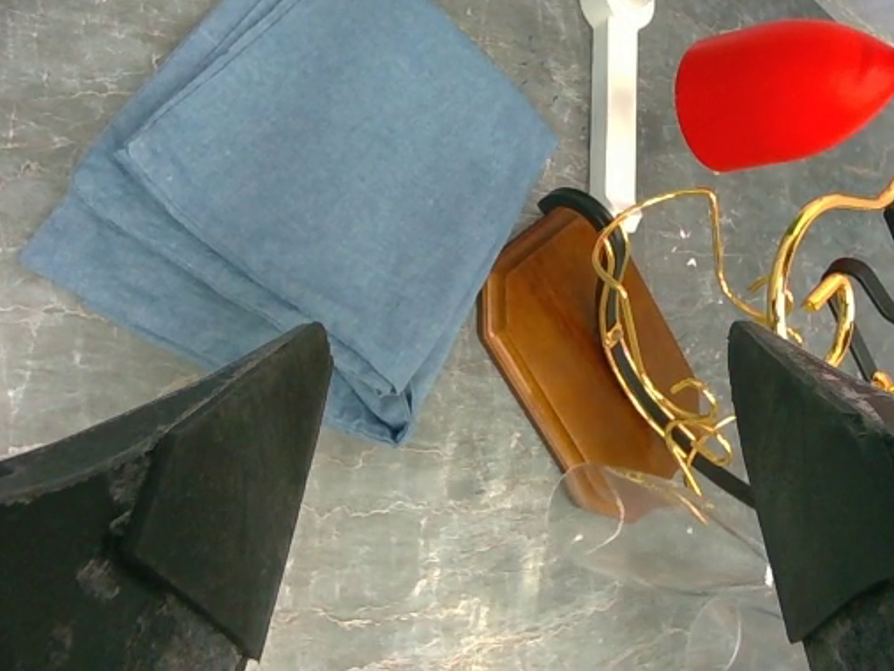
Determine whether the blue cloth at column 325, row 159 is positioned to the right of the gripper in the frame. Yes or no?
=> no
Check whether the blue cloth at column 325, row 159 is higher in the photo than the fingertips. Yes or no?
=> yes
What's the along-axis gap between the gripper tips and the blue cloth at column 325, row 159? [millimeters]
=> 195
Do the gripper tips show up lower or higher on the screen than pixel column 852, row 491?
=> higher
